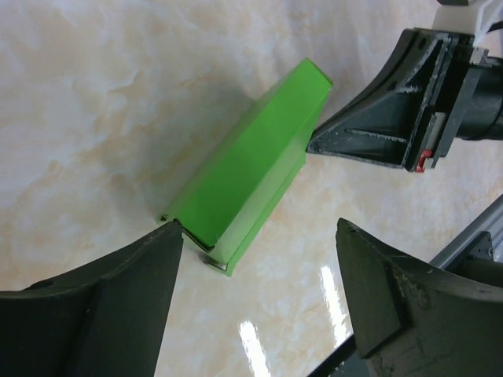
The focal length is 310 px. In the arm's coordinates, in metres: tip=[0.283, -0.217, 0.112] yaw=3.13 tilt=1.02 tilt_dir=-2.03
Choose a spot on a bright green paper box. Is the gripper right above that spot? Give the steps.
Bright green paper box: pixel (236, 188)
Spot straight below the gripper: (233, 224)
Gap right in the picture ≈ 0.003 m
Gap up in the picture ≈ 0.019 m
Picture right, in the arm's axes = (cos(yaw), sin(yaw)) = (cos(3.13), sin(3.13)) = (-1.000, 0.012)
Picture up, in the arm's axes = (-sin(yaw), cos(yaw)) = (-0.012, -1.000)
Move = gap right * picture right + gap up * picture up = 0.003 * (-1.000, 0.012) + 0.019 * (-0.012, -1.000) = (-0.003, -0.019) m
New position = tip + move = (0.283, -0.217) + (-0.003, -0.019) = (0.280, -0.236) m
Distance to move = sqrt((-0.003)^2 + (-0.019)^2) = 0.019 m
Lined up (within 0.02 m)? 0.019 < 0.02, so yes
